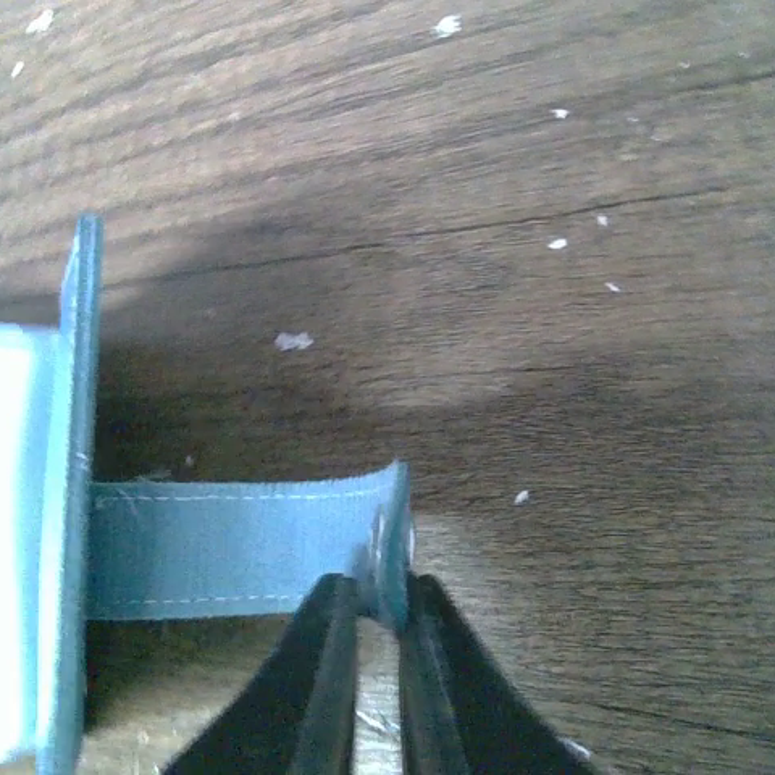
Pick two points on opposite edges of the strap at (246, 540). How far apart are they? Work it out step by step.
Real span: about 2.7 cm
Edge pixels: (243, 482), (252, 615)
Span in pixels = sqrt((252 - 243)^2 + (615 - 482)^2) = 133 px
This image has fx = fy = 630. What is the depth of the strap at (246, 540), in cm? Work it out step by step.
Depth = focal length * real span / span in pixels = 630 * 2.7 / 133 = 12.8 cm
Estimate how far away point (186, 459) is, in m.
0.153
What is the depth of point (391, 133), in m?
0.142
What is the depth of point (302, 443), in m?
0.140
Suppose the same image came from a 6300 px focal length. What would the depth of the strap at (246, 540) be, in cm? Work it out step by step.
Depth = focal length * real span / span in pixels = 6300 * 2.7 / 133 = 127.9 cm
